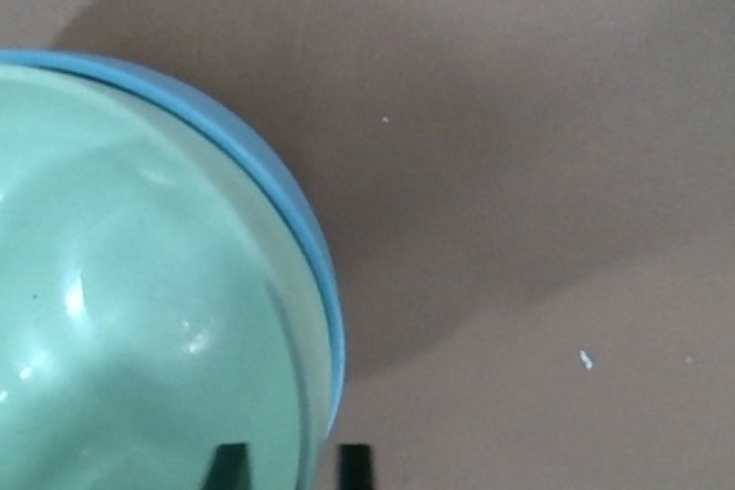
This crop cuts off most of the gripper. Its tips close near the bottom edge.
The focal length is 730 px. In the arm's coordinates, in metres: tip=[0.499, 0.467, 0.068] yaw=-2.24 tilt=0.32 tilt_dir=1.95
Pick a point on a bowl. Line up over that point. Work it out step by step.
Bowl: at (68, 277)
Spot straight below the gripper: (292, 485)
Gap right in the picture ≈ -0.074 m
Gap up in the picture ≈ 0.024 m
Picture right, in the arm's axes = (cos(yaw), sin(yaw)) = (cos(-2.24), sin(-2.24)) = (-0.620, -0.784)
Picture up, in the arm's axes = (-sin(yaw), cos(yaw)) = (0.784, -0.620)
Move = gap right × picture right + gap up × picture up = -0.074 × (-0.620, -0.784) + 0.024 × (0.784, -0.620) = (0.065, 0.043) m
Target = tip + move = (0.499, 0.467) + (0.065, 0.043) = (0.564, 0.510) m
Length of the move = √(0.065² + 0.043²) = 0.078 m
Already lined up (within 0.02 m)? 0.078 ≥ 0.02, so no
